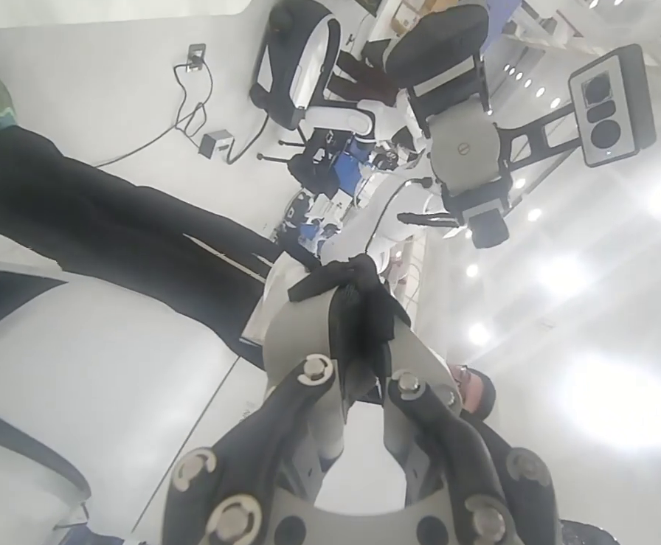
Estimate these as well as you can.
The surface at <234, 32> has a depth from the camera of 184cm.
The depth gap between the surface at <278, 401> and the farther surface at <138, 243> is 78cm.
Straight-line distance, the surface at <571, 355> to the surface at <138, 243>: 473cm.
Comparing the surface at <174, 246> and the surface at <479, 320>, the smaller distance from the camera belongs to the surface at <174, 246>.
